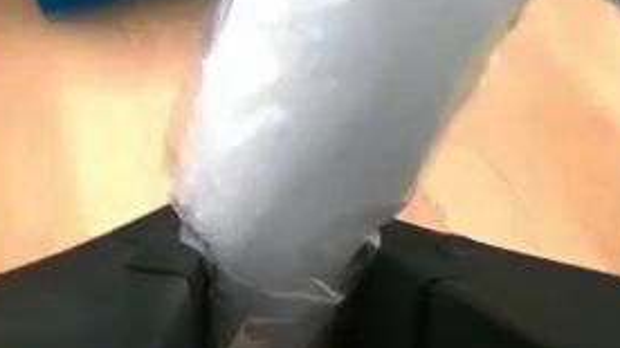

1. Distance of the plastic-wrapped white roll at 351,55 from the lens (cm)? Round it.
around 6 cm
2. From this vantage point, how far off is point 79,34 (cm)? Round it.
around 37 cm
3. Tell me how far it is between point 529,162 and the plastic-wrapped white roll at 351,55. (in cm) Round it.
around 27 cm
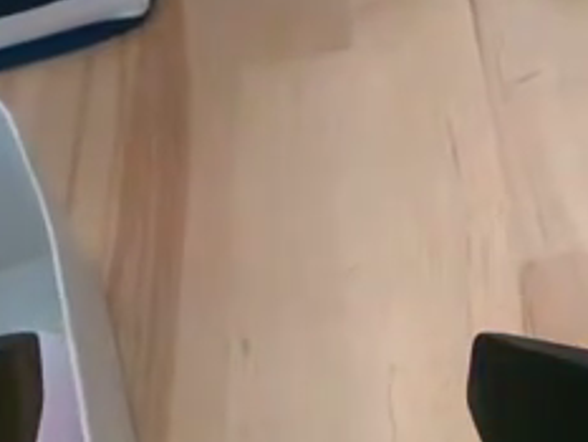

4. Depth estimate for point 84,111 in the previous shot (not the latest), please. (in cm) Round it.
around 33 cm
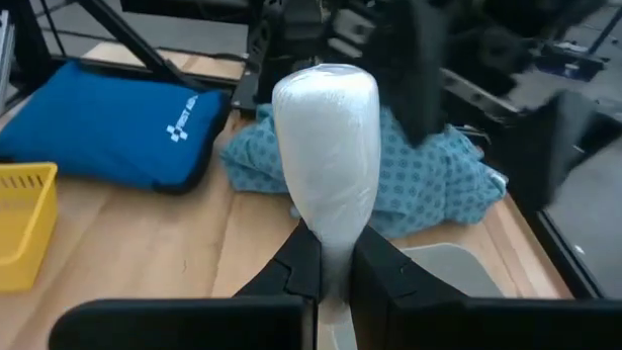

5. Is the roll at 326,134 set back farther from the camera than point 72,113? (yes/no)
no
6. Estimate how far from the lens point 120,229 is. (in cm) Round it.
around 33 cm
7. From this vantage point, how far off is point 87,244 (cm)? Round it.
around 32 cm
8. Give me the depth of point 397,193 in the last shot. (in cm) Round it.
around 33 cm
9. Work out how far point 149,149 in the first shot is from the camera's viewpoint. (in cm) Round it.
around 31 cm
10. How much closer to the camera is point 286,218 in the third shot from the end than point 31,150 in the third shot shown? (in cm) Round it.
26 cm
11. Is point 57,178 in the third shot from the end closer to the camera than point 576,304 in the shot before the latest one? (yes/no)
no
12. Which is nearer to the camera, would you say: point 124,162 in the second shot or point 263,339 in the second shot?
point 263,339 in the second shot
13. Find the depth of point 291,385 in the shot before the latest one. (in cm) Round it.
around 25 cm
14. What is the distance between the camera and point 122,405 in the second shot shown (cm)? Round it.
around 25 cm
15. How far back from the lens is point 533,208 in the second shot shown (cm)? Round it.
around 27 cm
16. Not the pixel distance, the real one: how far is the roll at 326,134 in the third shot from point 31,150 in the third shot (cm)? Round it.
around 39 cm
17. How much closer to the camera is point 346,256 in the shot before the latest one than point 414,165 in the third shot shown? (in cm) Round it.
6 cm
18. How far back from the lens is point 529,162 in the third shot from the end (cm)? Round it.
around 32 cm
